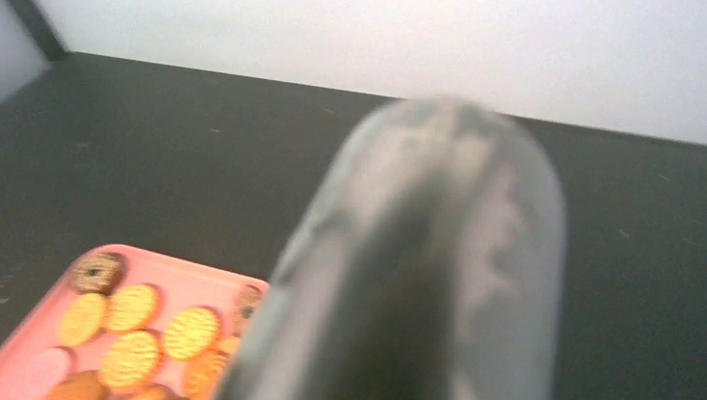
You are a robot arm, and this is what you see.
Query: depth of the point at x=78, y=276
Tell me briefly.
Result: It's about 40.1 cm away.
Query: Depth to the point at x=188, y=240, please. Tell me briefly.
Result: That's 44.4 cm.
Query: Order the point at x=535, y=365 and the point at x=330, y=13 by distance to the camera: which is closest? Tell me briefly.
Result: The point at x=535, y=365 is nearer the lens.
Query: How far is the point at x=151, y=396 from me, looking through this camera? Tell me briefly.
Result: About 32.6 cm from the camera.
Query: How much distance separates the camera from the point at x=171, y=36? Tell me briefly.
Result: Approximately 65.0 cm.
Query: How far do you reckon the point at x=78, y=276 is from the point at x=151, y=396? Tell me briefly.
Result: Estimated: 15.1 cm.
Query: Find the depth of the point at x=706, y=157. Tell me briefly.
Result: Somewhere near 47.5 cm.
